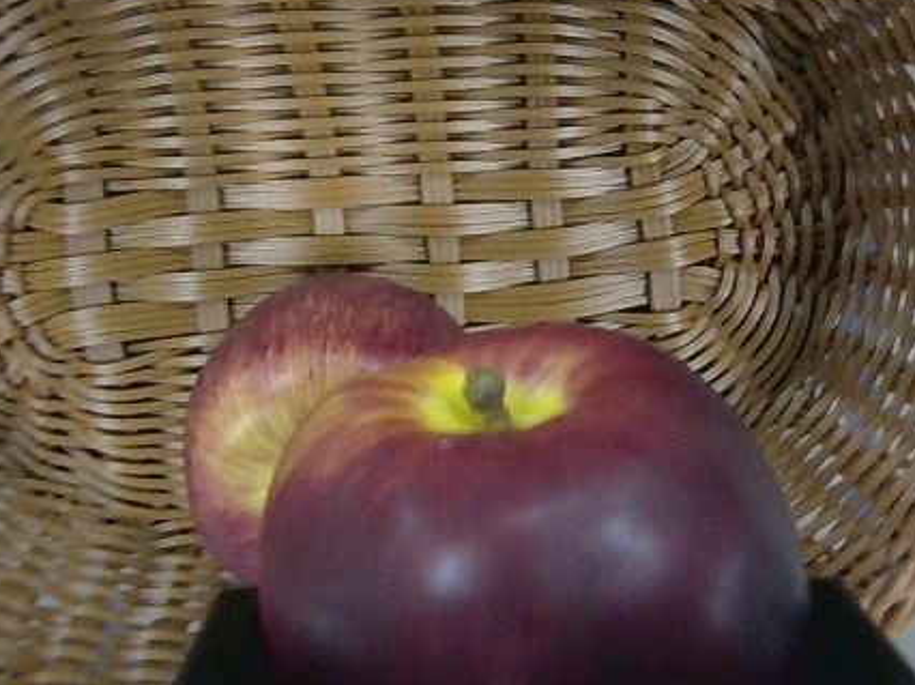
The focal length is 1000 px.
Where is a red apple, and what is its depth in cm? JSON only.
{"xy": [529, 548], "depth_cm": 12.6}
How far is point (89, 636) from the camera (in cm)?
26.5
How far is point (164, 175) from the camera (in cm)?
28.0
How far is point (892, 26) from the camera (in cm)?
25.5
